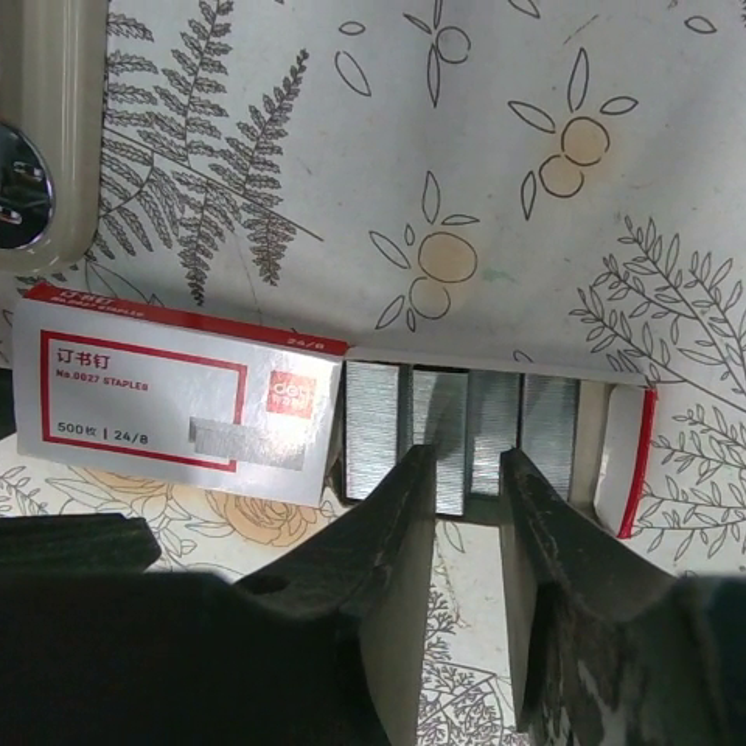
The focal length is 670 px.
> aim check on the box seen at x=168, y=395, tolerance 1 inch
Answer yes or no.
No.
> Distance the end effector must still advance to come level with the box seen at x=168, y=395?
Roughly 0.4 inches.
